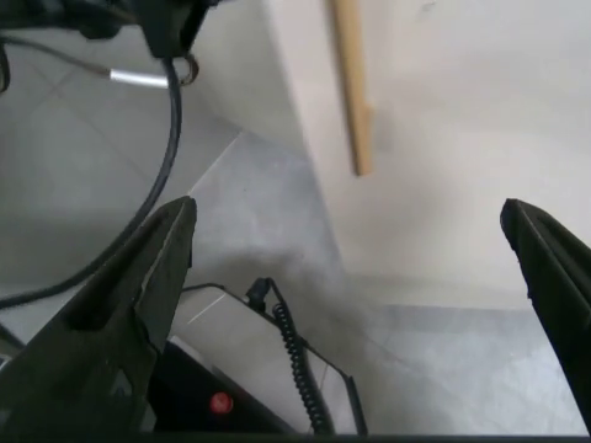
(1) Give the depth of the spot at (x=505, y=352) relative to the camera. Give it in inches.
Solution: 28.5 in
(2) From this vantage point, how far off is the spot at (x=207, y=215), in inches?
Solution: 37.8 in
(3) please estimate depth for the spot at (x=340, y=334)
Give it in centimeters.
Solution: 79.5 cm
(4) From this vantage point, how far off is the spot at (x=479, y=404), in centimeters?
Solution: 69.8 cm
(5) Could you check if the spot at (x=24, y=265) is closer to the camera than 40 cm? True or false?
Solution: false
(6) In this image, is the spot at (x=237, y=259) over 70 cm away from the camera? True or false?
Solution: true
